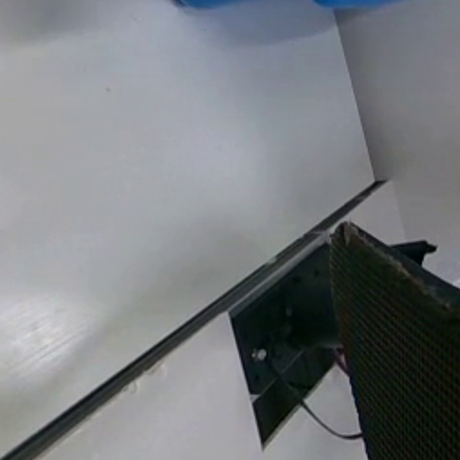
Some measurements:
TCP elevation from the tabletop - 264 mm
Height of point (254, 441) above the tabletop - 0 mm
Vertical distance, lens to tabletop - 368 mm
